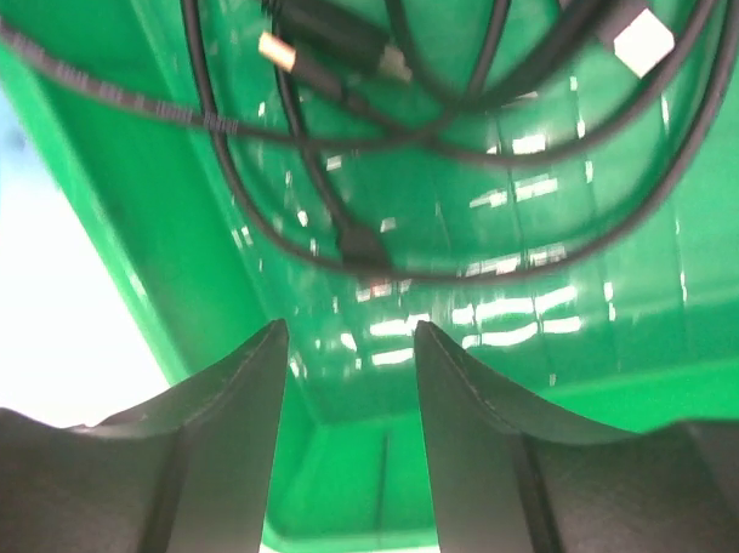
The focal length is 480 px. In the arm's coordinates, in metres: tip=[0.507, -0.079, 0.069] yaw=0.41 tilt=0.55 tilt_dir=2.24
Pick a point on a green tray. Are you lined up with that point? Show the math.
Green tray: at (84, 166)
Going straight down, the gripper lands at: (368, 283)
Offset right in the picture ≈ -0.074 m
Offset up in the picture ≈ 0.053 m
Picture right, in the arm's axes = (cos(yaw), sin(yaw)) = (cos(0.41), sin(0.41)) = (0.917, 0.399)
Picture up, in the arm's axes = (-sin(yaw), cos(yaw)) = (-0.399, 0.917)
Move = offset right * picture right + offset up * picture up = -0.074 * (0.917, 0.399) + 0.053 * (-0.399, 0.917) = (-0.089, 0.019) m
New position = tip + move = (0.507, -0.079) + (-0.089, 0.019) = (0.418, -0.060) m
Distance to move = sqrt((-0.089)^2 + 0.019^2) = 0.091 m
Lined up (within 0.02 m)? 0.091 >= 0.02, so no
